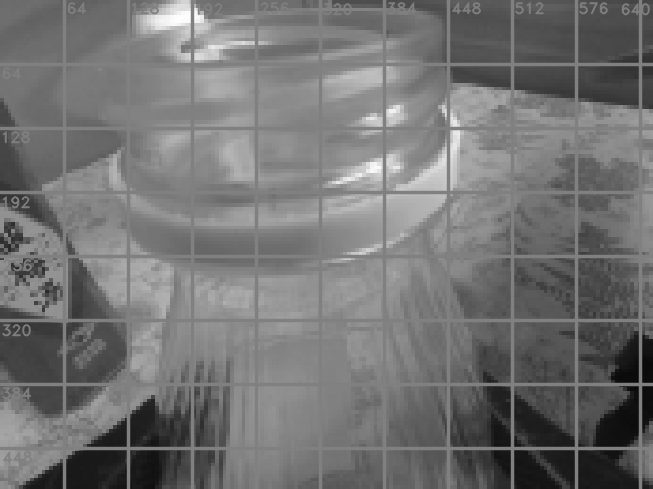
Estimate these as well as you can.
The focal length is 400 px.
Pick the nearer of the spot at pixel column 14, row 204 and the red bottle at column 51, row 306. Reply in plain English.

Depth-wise, of the spot at pixel column 14, row 204 and the red bottle at column 51, row 306, the nearer is the spot at pixel column 14, row 204.

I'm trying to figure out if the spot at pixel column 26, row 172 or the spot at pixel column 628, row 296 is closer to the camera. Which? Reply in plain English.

Of the spot at pixel column 26, row 172 and the spot at pixel column 628, row 296, the camera is closer to the spot at pixel column 26, row 172.

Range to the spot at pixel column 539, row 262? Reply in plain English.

From where the picture was taken, the spot at pixel column 539, row 262 is about 30.4 cm away.

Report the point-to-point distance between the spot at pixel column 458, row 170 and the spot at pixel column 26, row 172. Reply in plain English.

A straight line from the spot at pixel column 458, row 170 to the spot at pixel column 26, row 172 would be 37.0 cm long.

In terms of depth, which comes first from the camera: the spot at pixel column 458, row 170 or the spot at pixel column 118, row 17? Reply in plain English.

Of the spot at pixel column 458, row 170 and the spot at pixel column 118, row 17, the one in front from the camera's view is the spot at pixel column 458, row 170.

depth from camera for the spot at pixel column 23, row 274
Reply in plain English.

The z-distance from the camera to the spot at pixel column 23, row 274 is 17.7 cm.

